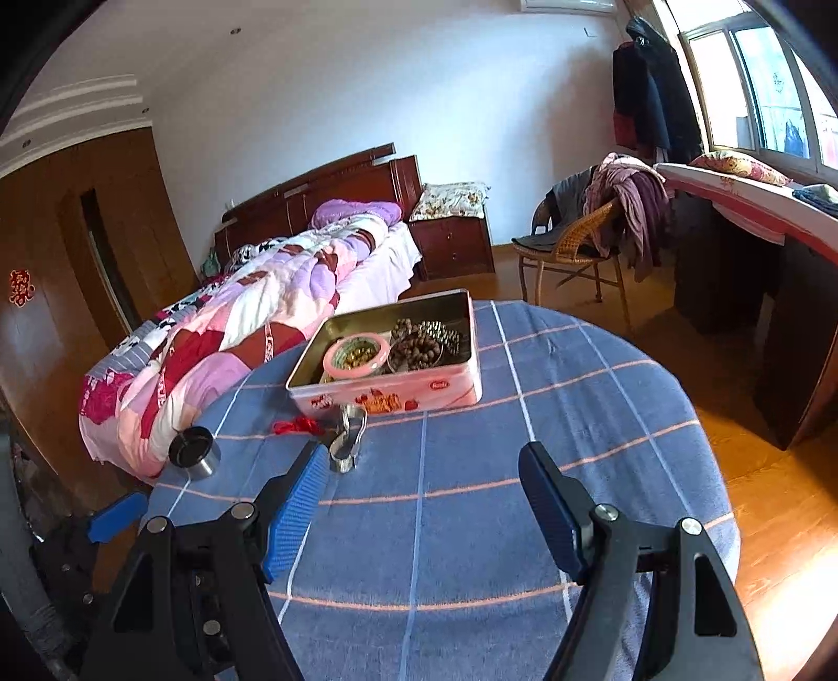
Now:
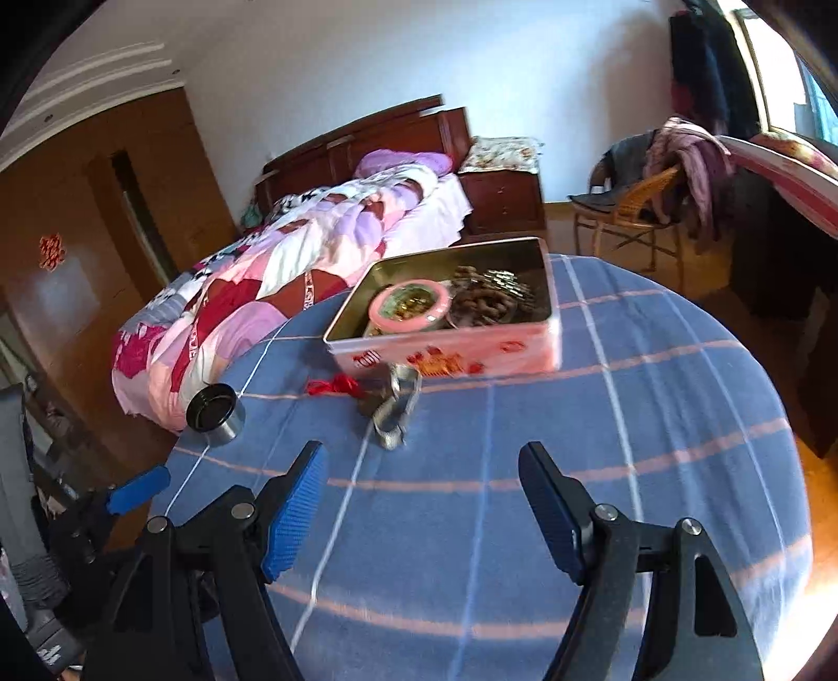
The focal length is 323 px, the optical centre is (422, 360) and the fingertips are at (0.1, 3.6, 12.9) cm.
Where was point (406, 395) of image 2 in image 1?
[356, 430]
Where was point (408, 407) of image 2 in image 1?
[357, 439]
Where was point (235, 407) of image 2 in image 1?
[212, 447]
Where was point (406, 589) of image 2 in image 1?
[364, 582]
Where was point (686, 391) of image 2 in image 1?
[594, 408]
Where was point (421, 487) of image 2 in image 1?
[371, 503]
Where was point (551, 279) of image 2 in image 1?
[473, 327]
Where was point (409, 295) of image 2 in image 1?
[356, 346]
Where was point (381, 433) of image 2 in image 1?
[337, 460]
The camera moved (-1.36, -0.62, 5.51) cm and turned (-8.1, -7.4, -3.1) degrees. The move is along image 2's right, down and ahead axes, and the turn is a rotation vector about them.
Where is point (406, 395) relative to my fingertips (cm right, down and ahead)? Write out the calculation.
In image 1: (356, 430)
Lens distortion: too large to triangulate
Depth ≈ 24.0 cm
Right of the camera = (x - centre x) * depth / focal length = (406 - 422) * 24.0 / 323 = -1.2 cm
Down from the camera = (y - centre y) * depth / focal length = (395 - 360) * 24.0 / 323 = 2.6 cm
Offset = (right, down, depth) - fingertips = (-1.2, 2.6, 24.0) - (0.1, 3.6, 12.9) = (-1.3, -1.0, 11.1) cm
Between the fingers? no
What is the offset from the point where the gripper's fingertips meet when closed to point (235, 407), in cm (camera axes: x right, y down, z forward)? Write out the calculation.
In image 1: (212, 447)
Lens distortion: too large to triangulate
Depth ≈ 28.2 cm
Right of the camera ≈ -18.7 cm
Down from the camera ≈ 4.7 cm
Offset = (right, down, depth) - fingertips = (-18.7, 4.7, 28.2) - (0.1, 3.6, 12.9) = (-18.8, 1.1, 15.3) cm
Between the fingers? no
